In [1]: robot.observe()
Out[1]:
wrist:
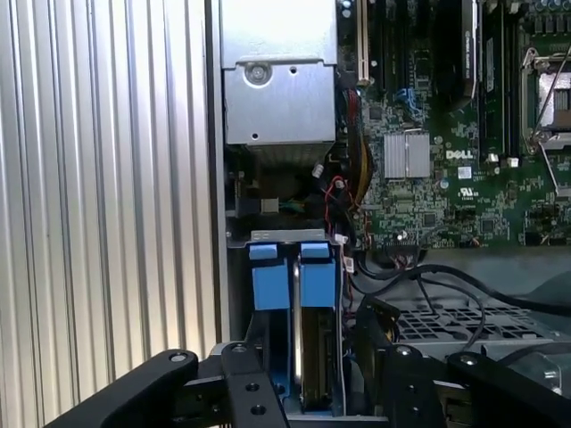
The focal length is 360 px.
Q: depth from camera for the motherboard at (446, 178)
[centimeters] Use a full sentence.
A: From where the picture was taken, the motherboard at (446, 178) is about 34.7 centimetres away.
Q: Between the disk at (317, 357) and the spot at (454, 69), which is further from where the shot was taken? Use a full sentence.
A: Of the spot at (454, 69) and the disk at (317, 357), the camera is farther from the spot at (454, 69).
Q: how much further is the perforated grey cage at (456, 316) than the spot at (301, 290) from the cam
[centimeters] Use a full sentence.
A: The camera's distance to the perforated grey cage at (456, 316) is greater than its distance to the spot at (301, 290) by 11.7 centimetres.
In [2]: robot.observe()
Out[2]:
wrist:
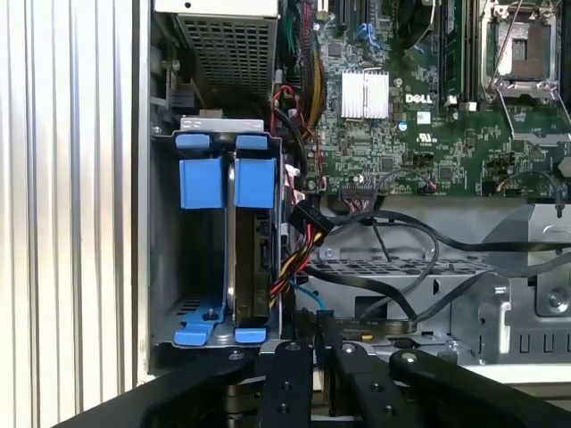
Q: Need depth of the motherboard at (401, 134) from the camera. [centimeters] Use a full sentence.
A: The estimated depth of the motherboard at (401, 134) from the camera is 33.5 centimetres.
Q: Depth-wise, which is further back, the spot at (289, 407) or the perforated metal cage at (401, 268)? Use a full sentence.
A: For the spot at (289, 407) versus the perforated metal cage at (401, 268), the deeper object is the perforated metal cage at (401, 268).
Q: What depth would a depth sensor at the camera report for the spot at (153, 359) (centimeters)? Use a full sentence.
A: In this image, the depth of the spot at (153, 359) is roughly 17.8 centimetres.
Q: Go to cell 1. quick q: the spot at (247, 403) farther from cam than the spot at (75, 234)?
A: no
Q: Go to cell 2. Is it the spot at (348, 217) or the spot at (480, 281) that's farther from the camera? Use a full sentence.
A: Of the spot at (348, 217) and the spot at (480, 281), the one farther from the camera is the spot at (348, 217).
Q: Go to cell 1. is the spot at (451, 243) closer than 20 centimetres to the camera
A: no
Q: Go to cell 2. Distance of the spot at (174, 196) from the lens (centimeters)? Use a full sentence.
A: The spot at (174, 196) appears at a camera distance of 22.9 centimetres.
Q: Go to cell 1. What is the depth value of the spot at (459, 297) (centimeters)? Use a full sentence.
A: The camera is separated from the spot at (459, 297) by 36.1 centimetres.
